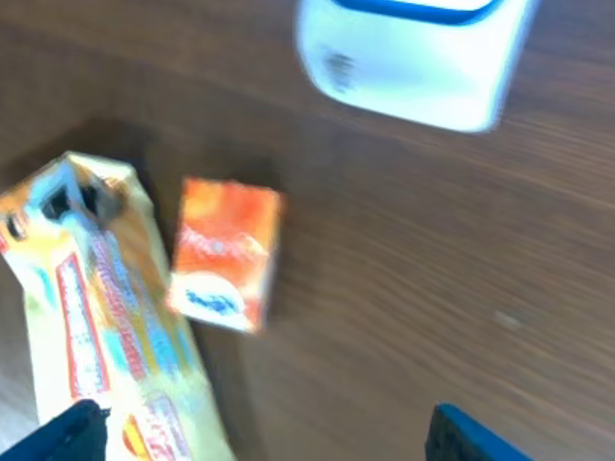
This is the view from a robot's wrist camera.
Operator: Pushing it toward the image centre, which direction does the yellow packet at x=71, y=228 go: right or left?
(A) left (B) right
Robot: (B) right
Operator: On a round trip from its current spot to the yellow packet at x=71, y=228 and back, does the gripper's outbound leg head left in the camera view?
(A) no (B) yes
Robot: (B) yes
